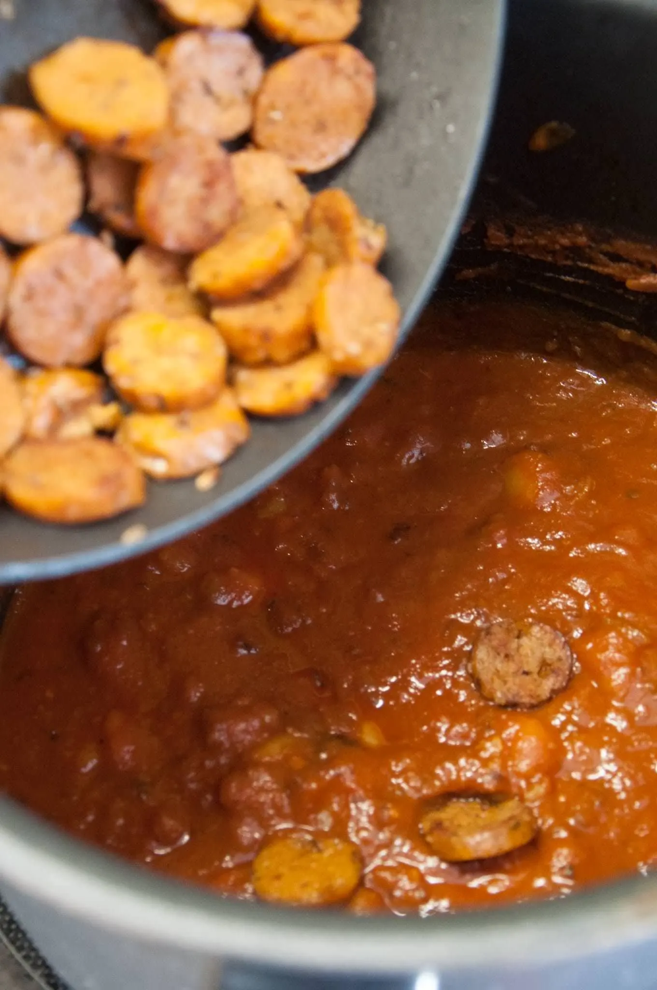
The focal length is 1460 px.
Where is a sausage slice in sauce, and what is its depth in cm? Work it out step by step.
Position in the image: (477, 827)
Endpoints: (420, 830), (535, 822)
Size in pixels = √((535 - 420)² + (830 - 822)²) = 115 px
True size ≈ 2.8 cm
Depth = focal length · true size / size in pixels = 1460 · 2.8 / 115 = 35.5 cm
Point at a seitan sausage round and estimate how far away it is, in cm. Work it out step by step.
Position in the image: (65, 300)
Endpoints: (35, 362), (95, 239)
Size in pixels = √((95 - 35)² + (362 - 239)²) = 137 px
True size ≈ 2.8 cm
Depth = focal length · true size / size in pixels = 1460 · 2.8 / 137 = 29.8 cm
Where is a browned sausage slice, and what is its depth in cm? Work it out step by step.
Position in the image: (102, 89)
Endpoints: (30, 72), (167, 105)
Size in pixels = √((167 - 30)² + (105 - 72)²) = 141 px
True size ≈ 2.8 cm
Depth = focal length · true size / size in pixels = 1460 · 2.8 / 141 = 29.0 cm
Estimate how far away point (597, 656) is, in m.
0.394
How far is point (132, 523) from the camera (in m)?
0.290
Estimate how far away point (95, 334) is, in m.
0.305
